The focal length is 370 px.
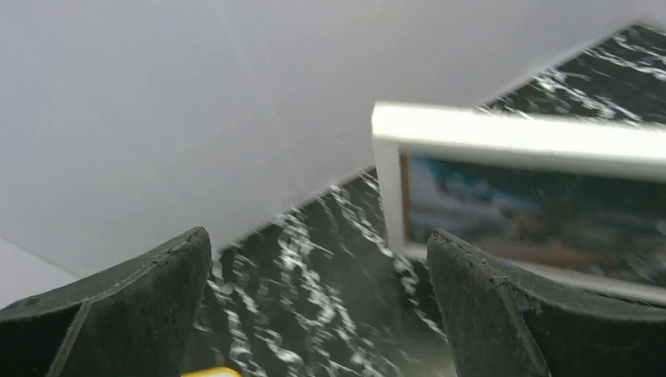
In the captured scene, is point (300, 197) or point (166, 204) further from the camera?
point (300, 197)

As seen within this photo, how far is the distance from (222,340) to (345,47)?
18.80 inches

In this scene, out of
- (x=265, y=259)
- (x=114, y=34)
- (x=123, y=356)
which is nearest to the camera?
(x=123, y=356)

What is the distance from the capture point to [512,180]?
30.9cm

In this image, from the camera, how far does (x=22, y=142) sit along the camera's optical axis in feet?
1.29

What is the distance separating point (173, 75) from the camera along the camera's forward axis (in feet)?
1.40

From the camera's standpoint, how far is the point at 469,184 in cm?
32.6

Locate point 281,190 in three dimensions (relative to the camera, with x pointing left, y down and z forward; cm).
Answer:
(9.1, 0.3, 64.2)

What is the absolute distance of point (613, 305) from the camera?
0.07 m

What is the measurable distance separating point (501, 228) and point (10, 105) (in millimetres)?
518

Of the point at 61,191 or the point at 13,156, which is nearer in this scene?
the point at 13,156

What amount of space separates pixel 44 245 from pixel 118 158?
174mm

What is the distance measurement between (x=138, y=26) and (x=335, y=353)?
18.81 inches

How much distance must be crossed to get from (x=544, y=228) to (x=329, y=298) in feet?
1.08

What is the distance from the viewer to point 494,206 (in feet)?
1.12

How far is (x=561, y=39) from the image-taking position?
72.8cm

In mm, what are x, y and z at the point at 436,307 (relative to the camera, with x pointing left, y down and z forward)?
(-149, 171, 526)

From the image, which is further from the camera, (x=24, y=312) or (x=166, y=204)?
(x=166, y=204)

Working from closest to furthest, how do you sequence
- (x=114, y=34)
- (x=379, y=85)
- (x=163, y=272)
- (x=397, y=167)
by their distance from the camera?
(x=163, y=272), (x=397, y=167), (x=114, y=34), (x=379, y=85)

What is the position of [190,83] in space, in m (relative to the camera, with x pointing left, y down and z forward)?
(0.176, -0.130, 0.443)

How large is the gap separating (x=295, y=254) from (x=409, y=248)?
243 millimetres

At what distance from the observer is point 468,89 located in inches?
27.52

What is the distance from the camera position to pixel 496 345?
0.09 m
